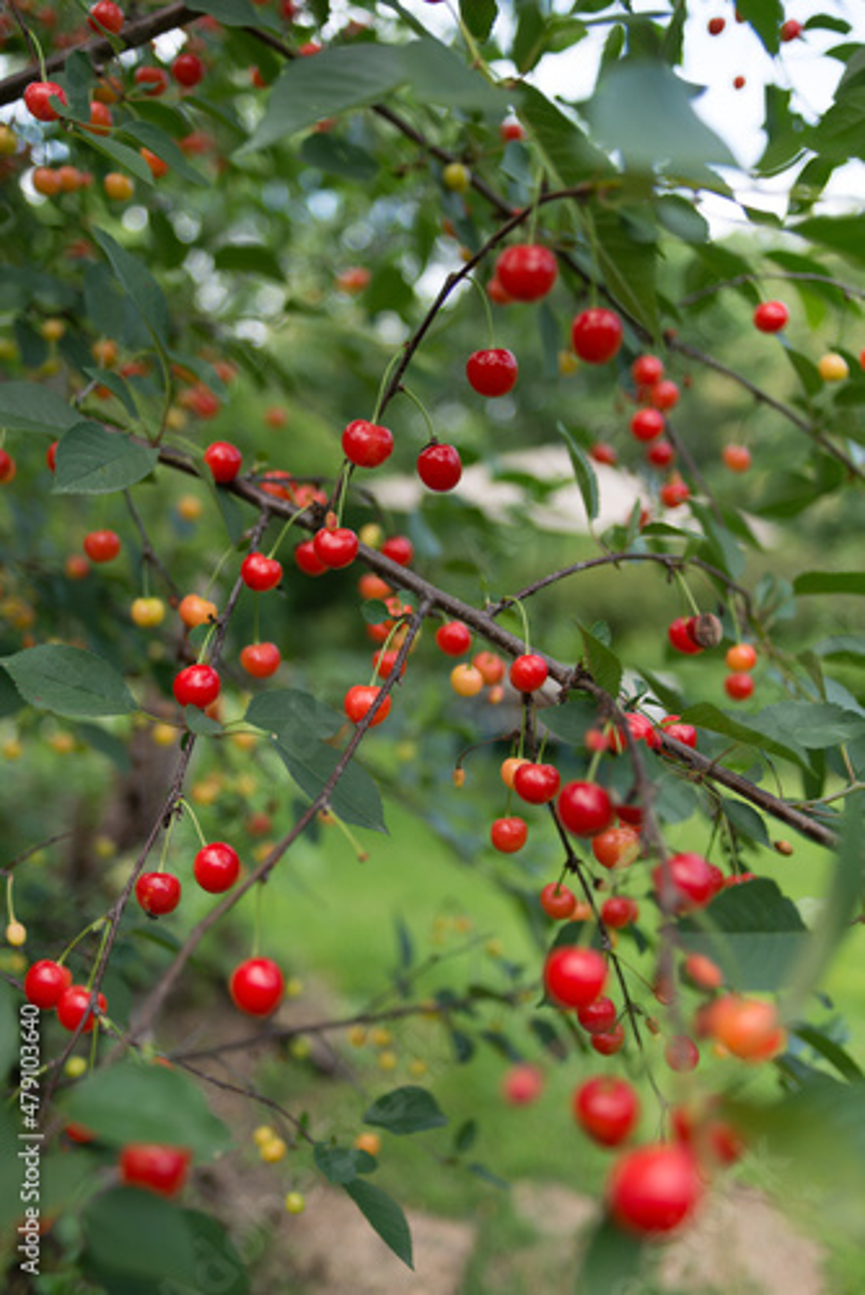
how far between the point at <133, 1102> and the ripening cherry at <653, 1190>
4.4 in.
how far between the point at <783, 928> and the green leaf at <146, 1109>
6.7 in.
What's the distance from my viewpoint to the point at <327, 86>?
12.4 in.
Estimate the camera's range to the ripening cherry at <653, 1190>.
9.3 in.
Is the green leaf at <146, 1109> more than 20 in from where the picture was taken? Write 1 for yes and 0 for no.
0
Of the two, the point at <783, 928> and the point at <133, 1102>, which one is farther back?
The point at <783, 928>.
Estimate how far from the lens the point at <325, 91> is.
12.4 in.
